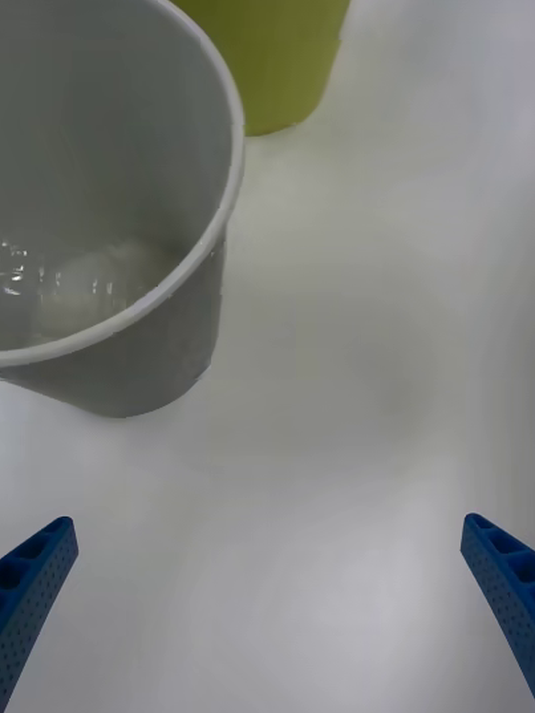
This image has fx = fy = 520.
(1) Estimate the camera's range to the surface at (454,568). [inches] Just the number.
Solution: 15.7
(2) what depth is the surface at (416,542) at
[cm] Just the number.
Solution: 40.5
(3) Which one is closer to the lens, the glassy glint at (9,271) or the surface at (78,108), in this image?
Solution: surface at (78,108)
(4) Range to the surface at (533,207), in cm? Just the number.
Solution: 50.4
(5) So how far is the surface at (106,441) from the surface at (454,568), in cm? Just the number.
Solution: 29.4
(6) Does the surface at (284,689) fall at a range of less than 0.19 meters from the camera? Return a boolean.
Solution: false
